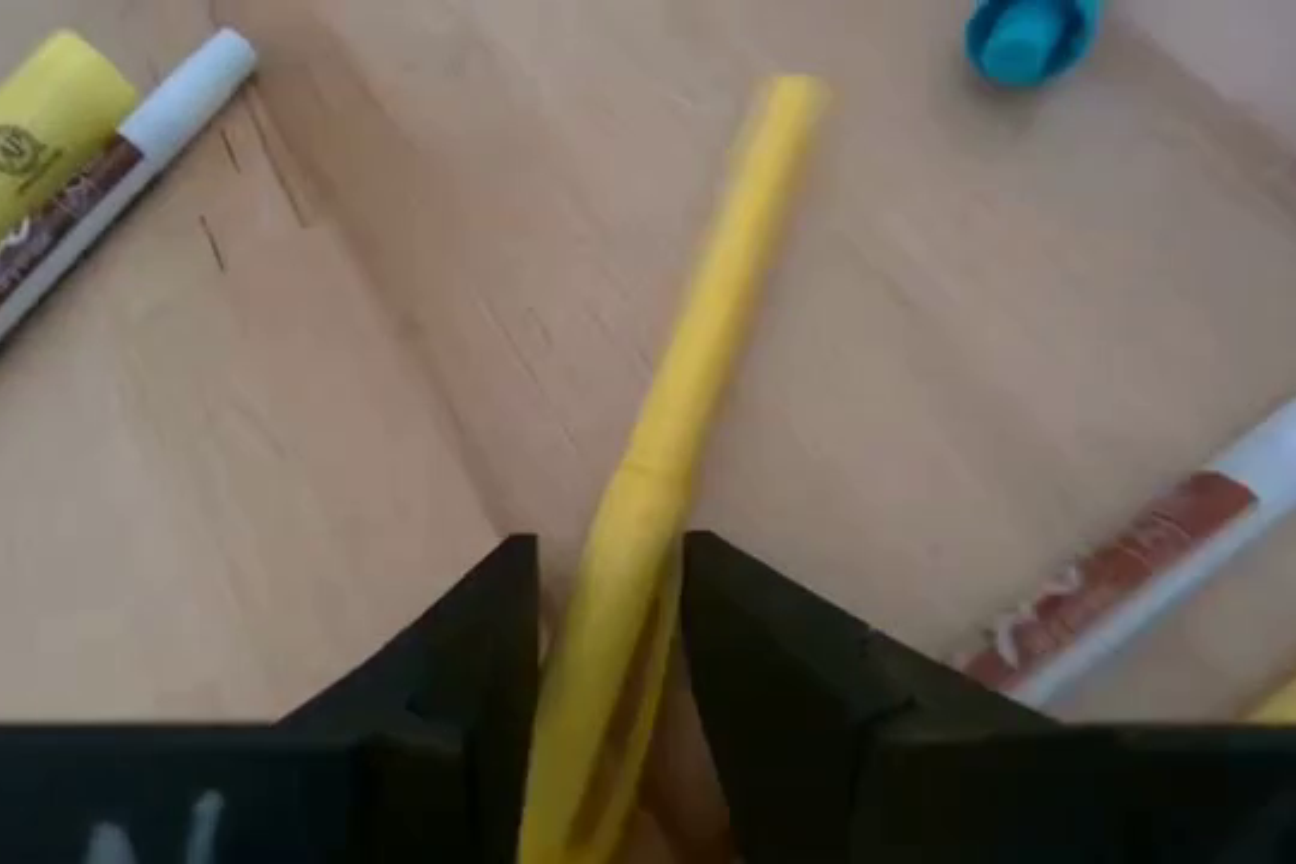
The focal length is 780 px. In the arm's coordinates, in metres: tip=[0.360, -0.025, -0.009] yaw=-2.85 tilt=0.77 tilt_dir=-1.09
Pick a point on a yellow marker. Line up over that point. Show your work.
Yellow marker: pixel (694, 394)
Spot straight below the gripper: (616, 574)
Error right in the picture ≈ 0.012 m
Error up in the picture ≈ 0.023 m
Picture right, in the arm's axes = (cos(yaw), sin(yaw)) = (cos(-2.85), sin(-2.85)) = (-0.958, -0.287)
Picture up, in the arm's axes = (-sin(yaw), cos(yaw)) = (0.287, -0.958)
Move = error right * picture right + error up * picture up = 0.012 * (-0.958, -0.287) + 0.023 * (0.287, -0.958) = (-0.005, -0.025) m
Goal = tip + move = (0.360, -0.025) + (-0.005, -0.025) = (0.355, -0.050) m
Length of the move = sqrt((-0.005)^2 + (-0.025)^2) = 0.025 m
Lined up before the move (within 0.02 m)? 0.025 >= 0.02, so no
